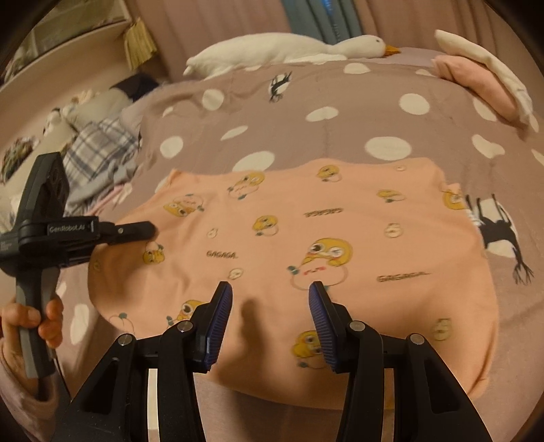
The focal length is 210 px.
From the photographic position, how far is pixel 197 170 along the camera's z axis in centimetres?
36.3

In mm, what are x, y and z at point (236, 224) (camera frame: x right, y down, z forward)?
(-35, -9, 208)

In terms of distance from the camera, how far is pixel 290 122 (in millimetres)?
376

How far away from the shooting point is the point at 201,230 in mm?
217

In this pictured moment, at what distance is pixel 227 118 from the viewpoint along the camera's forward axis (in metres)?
0.485

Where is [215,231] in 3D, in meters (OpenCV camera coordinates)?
(-0.058, -0.002, 0.211)

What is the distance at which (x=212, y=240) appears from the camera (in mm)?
204

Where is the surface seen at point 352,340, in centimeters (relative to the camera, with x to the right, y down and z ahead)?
(3.1, 4.2, 7.0)

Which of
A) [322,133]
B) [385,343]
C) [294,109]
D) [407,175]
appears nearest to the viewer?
[385,343]

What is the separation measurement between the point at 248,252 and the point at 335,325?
0.379 ft

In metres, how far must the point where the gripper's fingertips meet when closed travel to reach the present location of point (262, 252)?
0.052

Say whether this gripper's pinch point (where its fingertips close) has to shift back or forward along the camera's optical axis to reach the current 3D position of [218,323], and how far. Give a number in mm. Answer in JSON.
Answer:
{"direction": "back", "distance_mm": 44}

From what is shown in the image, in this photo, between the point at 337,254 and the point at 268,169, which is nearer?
the point at 337,254

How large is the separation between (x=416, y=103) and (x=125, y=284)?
1.793 ft

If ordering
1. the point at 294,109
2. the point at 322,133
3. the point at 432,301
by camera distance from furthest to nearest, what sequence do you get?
the point at 294,109, the point at 322,133, the point at 432,301

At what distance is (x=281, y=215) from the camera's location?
0.195m

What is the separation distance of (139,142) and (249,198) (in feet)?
2.357

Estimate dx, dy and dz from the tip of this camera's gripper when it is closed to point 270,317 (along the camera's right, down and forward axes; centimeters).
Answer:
(-0.2, 2.1, 0.7)

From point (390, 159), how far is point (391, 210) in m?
0.106

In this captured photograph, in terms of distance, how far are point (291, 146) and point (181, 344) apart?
31.2 cm

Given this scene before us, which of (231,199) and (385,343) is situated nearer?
(385,343)

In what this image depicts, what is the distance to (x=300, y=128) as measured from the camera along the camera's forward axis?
34.8 cm

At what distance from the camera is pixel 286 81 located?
1.387 feet

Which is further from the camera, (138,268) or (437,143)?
(437,143)

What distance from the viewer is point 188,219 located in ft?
0.744

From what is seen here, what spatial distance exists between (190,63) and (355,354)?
0.836 m

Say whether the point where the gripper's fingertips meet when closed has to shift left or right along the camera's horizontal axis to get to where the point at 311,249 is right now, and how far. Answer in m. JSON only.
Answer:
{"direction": "right", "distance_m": 0.029}
